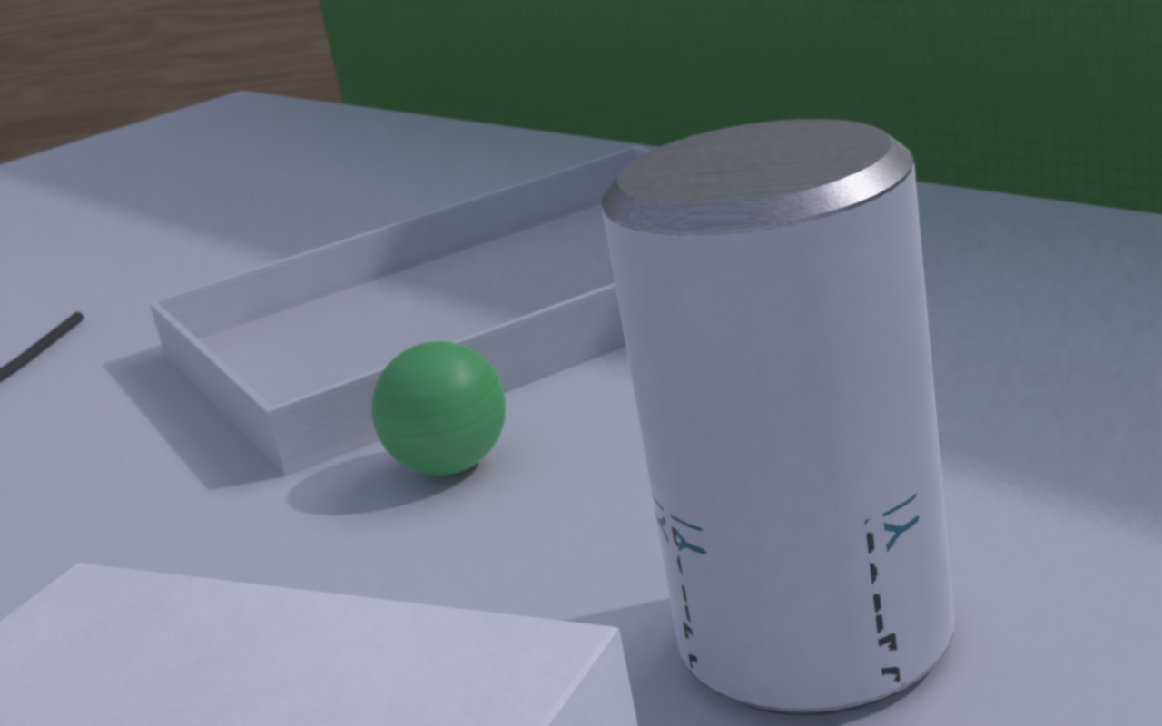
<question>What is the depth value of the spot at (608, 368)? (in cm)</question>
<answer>Maybe 54.1cm.</answer>
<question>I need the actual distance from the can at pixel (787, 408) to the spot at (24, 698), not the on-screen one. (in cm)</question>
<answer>They're about 15.3cm apart.</answer>
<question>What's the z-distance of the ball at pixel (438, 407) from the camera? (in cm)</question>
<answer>45.9cm, roughly.</answer>
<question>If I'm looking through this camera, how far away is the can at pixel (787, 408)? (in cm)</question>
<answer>30.4cm, roughly.</answer>
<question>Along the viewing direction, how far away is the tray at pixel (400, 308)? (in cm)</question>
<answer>Roughly 63.1cm.</answer>
